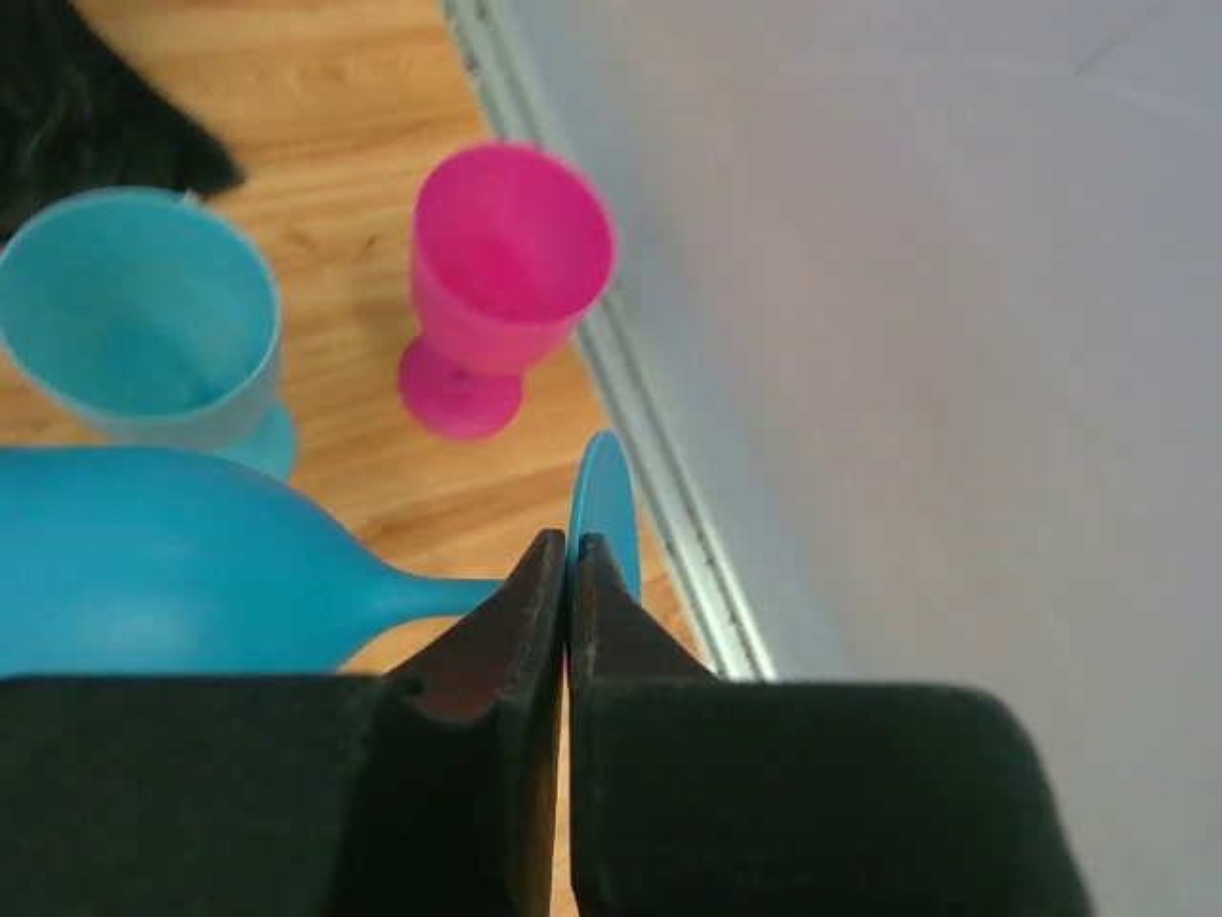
grip width for the pink goblet (cm)	7.4
the pink goblet camera range (cm)	35.0
